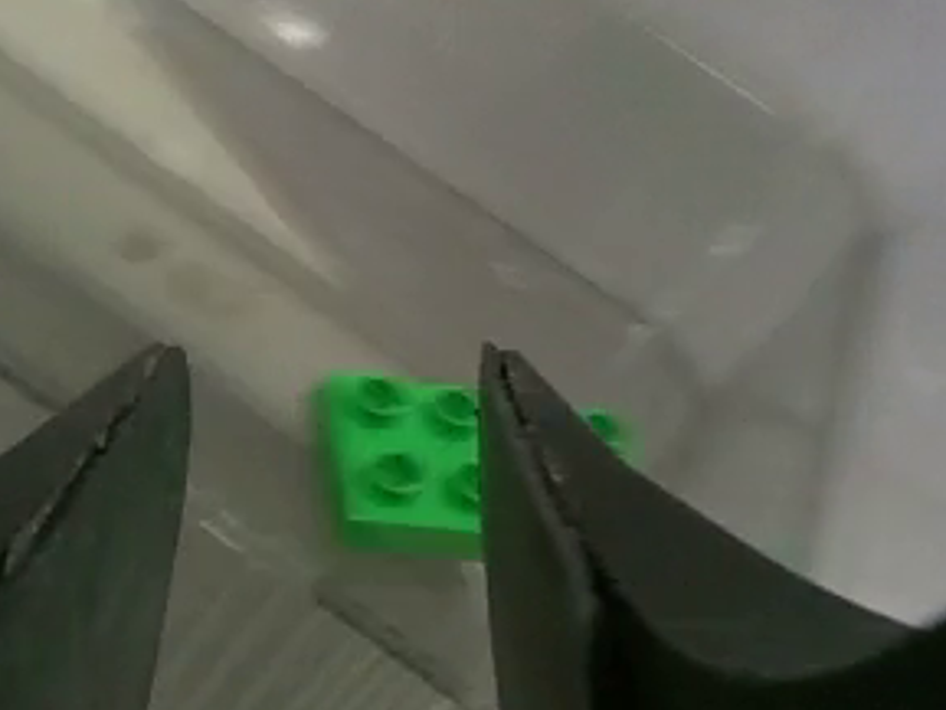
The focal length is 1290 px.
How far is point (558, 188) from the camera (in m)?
0.314
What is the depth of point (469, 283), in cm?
31.8
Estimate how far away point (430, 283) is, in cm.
31.6
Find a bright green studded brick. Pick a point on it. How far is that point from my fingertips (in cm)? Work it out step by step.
Where the fingertips would meet: at (329, 382), depth ≈ 14.9 cm
Bright green studded brick: at (433, 459), depth ≈ 22.6 cm
Forward = object depth − fingertip depth = 22.6 − 14.9 = 7.7 cm
Right of the fingertips ≈ 1.5 cm
Down from the fingertips ≈ 2.2 cm
Straight-line distance = √(forward² + right² + down²) = √(7.7² + 1.5² + 2.2²) = 8.1 cm
